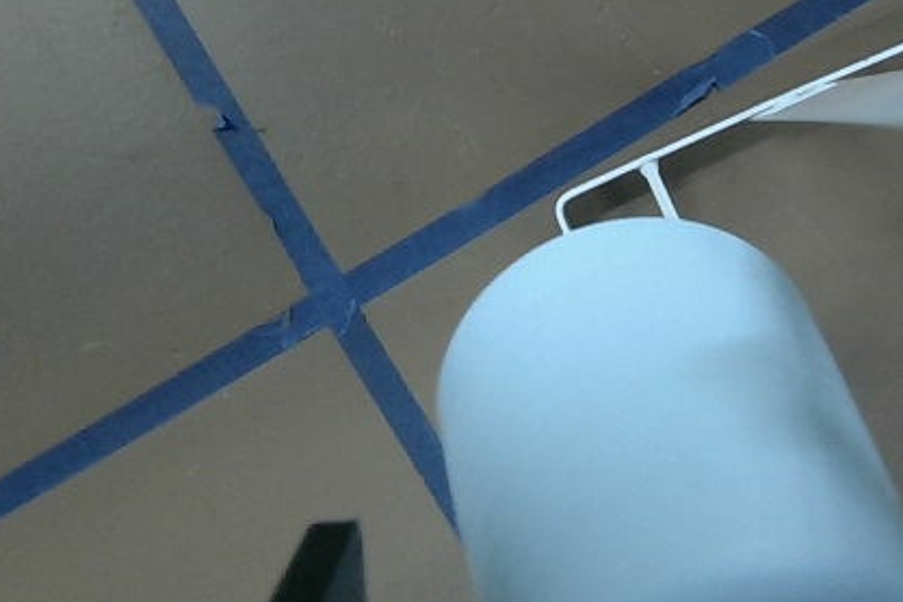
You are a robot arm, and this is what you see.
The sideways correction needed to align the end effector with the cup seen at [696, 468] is 5 mm to the right.
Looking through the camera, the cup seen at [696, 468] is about 130 mm away.
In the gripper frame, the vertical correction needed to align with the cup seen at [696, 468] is 24 mm up.
